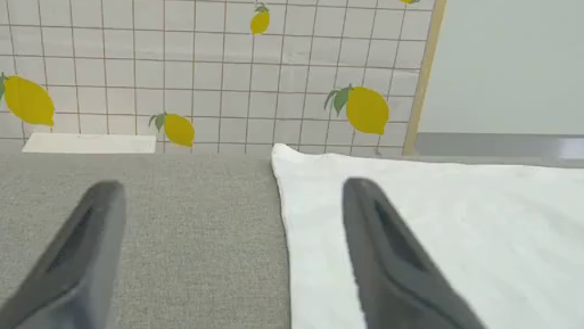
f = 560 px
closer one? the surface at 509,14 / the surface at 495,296 The surface at 495,296.
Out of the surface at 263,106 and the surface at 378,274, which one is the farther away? The surface at 263,106.
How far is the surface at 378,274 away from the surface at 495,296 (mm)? 264 mm.
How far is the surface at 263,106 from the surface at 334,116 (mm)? 130 mm.
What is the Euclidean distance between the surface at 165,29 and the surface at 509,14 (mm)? 700 mm.
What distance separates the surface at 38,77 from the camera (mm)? 898 mm.
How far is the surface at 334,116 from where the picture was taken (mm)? 1028 mm.
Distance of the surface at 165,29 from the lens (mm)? 897 mm.
